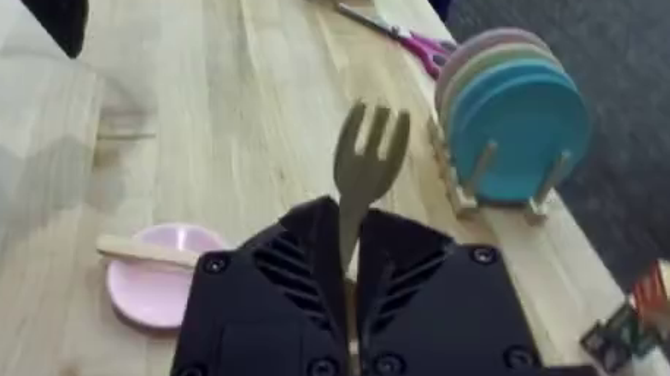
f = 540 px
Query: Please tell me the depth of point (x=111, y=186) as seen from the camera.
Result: 403 millimeters
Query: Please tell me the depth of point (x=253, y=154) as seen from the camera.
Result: 459 millimeters
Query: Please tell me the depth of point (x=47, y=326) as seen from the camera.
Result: 320 millimeters
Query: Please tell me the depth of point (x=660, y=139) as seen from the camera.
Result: 2292 millimeters
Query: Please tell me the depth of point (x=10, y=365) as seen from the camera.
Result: 302 millimeters
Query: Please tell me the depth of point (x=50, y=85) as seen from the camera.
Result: 467 millimeters
